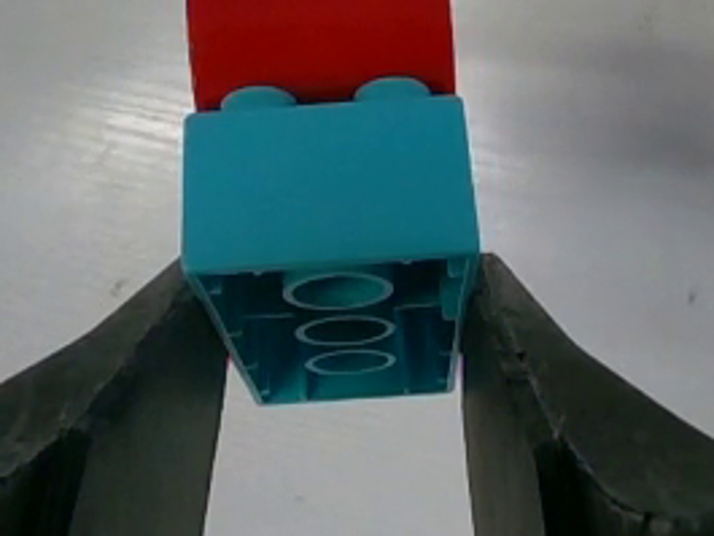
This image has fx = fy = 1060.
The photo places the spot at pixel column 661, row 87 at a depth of 0.227 m.
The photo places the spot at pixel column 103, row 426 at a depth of 0.088 m.
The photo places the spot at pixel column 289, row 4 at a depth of 0.124 m.
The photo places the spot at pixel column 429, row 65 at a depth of 0.124 m.
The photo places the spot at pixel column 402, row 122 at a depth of 0.116 m.
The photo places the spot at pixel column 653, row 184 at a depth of 0.235 m.
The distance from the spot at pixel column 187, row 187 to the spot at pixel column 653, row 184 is 0.147 m.
